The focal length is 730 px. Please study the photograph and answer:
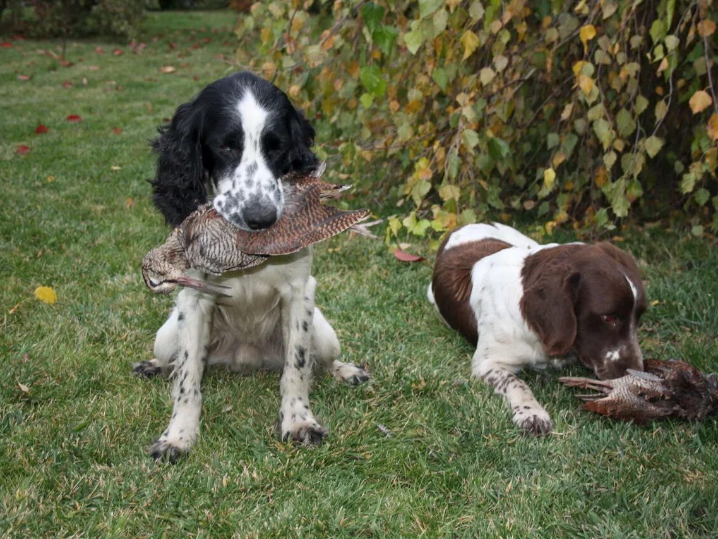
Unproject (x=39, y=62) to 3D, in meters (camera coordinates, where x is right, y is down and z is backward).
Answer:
(-5.17, -3.35, -11.82)

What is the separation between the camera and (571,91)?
15.9 feet

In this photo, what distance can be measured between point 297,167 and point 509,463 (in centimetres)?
133

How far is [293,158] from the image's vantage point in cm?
275

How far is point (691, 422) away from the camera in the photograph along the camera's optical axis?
274 cm

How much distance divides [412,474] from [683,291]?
2.16 meters

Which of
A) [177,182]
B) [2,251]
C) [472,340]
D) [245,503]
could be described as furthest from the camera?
[2,251]

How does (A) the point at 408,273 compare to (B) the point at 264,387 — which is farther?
(A) the point at 408,273

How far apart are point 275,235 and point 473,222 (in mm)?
1982

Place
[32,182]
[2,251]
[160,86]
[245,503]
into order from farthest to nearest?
[160,86]
[32,182]
[2,251]
[245,503]

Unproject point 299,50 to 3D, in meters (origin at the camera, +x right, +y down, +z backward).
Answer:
(-0.37, -1.37, -4.55)

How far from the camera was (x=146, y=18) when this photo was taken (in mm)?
17574

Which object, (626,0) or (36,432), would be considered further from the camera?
(626,0)

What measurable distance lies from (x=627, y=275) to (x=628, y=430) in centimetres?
63

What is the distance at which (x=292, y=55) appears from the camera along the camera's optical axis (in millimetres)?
4614

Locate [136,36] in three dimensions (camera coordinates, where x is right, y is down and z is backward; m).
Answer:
(-4.69, -4.90, -15.40)

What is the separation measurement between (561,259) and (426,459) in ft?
3.44

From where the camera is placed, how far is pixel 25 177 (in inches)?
228

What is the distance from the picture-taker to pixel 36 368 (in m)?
3.00

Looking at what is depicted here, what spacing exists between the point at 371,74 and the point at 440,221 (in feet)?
3.22

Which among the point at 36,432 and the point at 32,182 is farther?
the point at 32,182

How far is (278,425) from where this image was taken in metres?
2.72

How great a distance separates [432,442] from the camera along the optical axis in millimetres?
2621
